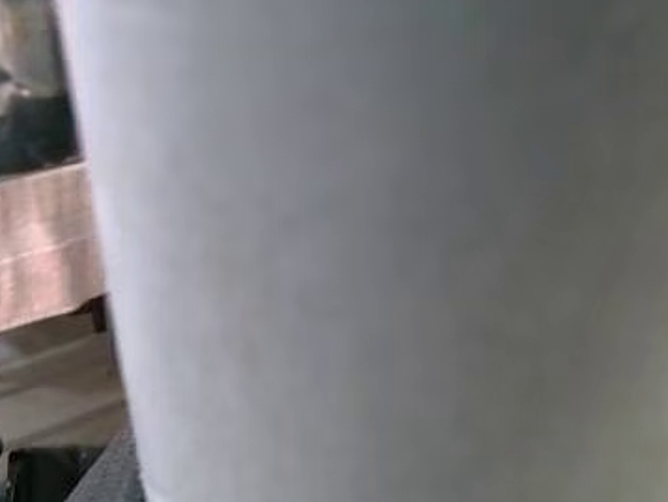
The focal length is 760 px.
Query: Let me know the depth of point [486, 45]. (Unit: centimetres)
Result: It's about 4.3 centimeters away.
Query: how far point [269, 413] from the leg @ [480, 290]
(Unit: centimetres)
Result: About 1.8 centimeters, straight-line.
Query: Where along the depth axis is the leg @ [480, 290], counting from the camera, in centimetres?
Result: Close to 4.8 centimeters.
